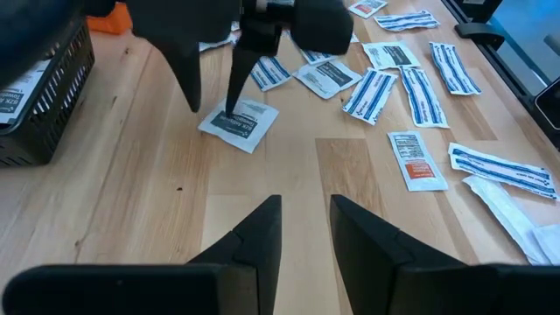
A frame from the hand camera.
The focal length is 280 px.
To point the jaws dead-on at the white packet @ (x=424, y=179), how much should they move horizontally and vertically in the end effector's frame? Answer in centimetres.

10.7 centimetres to the right and 3.9 centimetres down

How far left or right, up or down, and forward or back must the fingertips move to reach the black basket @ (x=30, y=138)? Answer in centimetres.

17.7 centimetres to the left, 0.5 centimetres up and 8.2 centimetres forward

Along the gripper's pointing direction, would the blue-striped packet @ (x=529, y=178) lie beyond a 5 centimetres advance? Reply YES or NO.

YES

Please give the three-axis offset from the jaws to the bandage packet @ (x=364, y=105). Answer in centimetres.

7.0 centimetres to the right, 1.1 centimetres up and 18.3 centimetres forward

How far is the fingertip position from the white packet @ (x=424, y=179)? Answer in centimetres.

16.4 centimetres

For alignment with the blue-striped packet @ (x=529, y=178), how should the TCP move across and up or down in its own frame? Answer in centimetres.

20.3 centimetres to the right and 4.2 centimetres down

